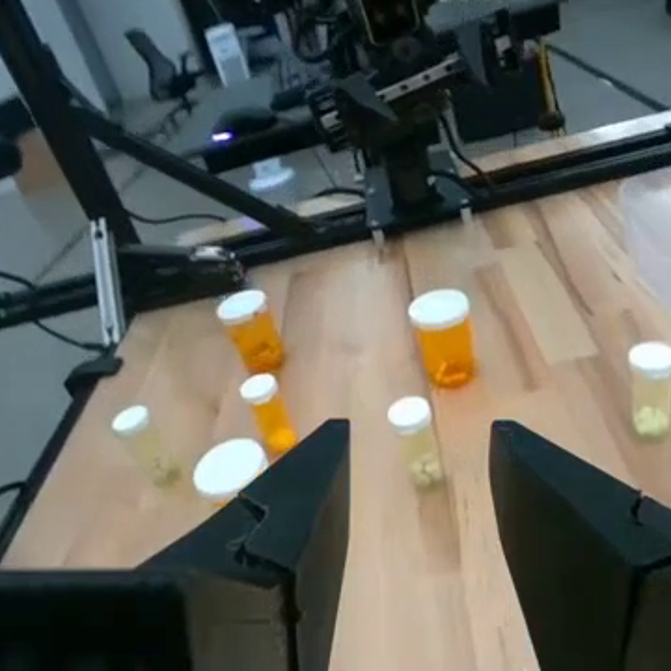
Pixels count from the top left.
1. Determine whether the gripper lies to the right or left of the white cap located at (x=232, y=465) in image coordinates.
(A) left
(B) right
B
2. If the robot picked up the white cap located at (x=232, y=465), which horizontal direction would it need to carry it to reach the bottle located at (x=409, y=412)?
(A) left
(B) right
B
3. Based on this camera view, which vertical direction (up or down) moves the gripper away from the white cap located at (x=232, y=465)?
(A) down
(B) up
B
